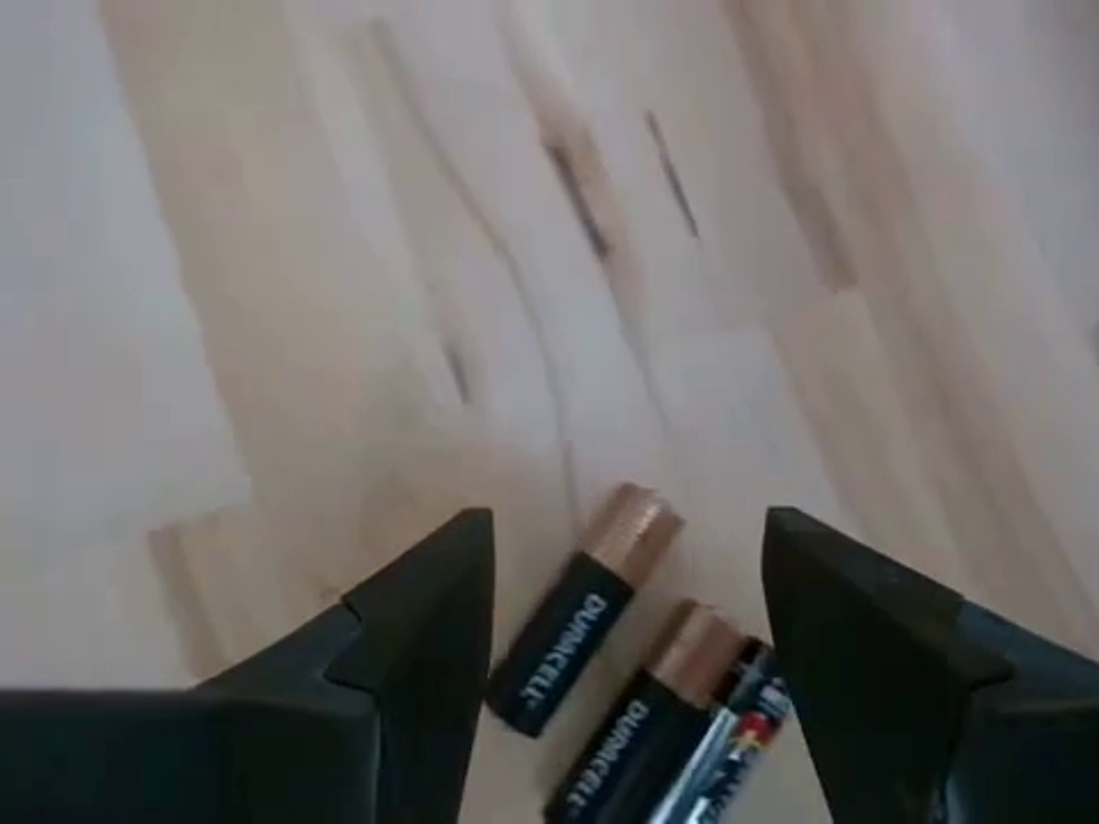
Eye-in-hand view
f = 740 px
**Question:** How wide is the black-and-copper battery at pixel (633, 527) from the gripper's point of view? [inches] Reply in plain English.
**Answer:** The estimated width of the black-and-copper battery at pixel (633, 527) is 0.5 inches.

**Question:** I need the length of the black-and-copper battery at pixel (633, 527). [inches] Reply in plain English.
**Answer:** The physical length of the black-and-copper battery at pixel (633, 527) comes to roughly 2.0 inches.

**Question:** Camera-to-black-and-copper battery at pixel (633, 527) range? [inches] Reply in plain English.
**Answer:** As far as I can tell, the black-and-copper battery at pixel (633, 527) is 5.5 inches from the camera.

